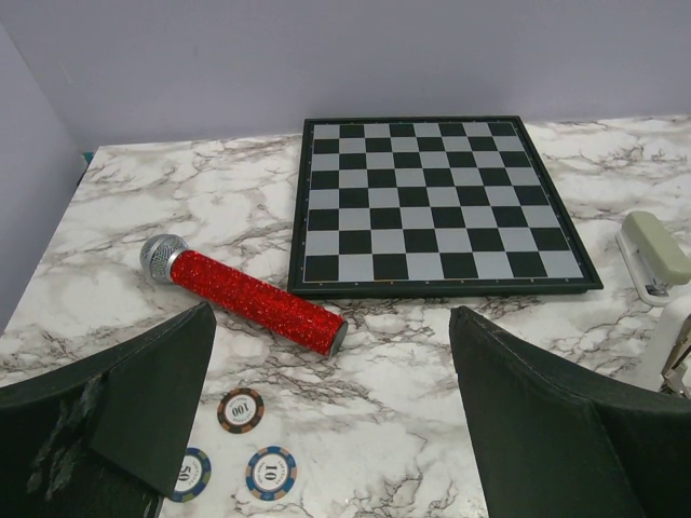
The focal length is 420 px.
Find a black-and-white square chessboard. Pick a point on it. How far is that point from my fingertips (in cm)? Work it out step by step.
Where the fingertips would meet: pixel (330, 317), depth ≈ 14.9 cm
Black-and-white square chessboard: pixel (416, 207), depth ≈ 49.5 cm
Forward = object depth − fingertip depth = 49.5 − 14.9 = 34.6 cm
Right of the fingertips ≈ 8.6 cm
Down from the fingertips ≈ -8.5 cm
Total distance = √(forward² + right² + down²) = √(34.6² + 8.6² + (-8.5)²) = 36.7 cm
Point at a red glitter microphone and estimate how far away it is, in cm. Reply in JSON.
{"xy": [166, 259], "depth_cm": 42.3}
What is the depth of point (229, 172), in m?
0.579
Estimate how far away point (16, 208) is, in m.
0.501
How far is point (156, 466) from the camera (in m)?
0.105
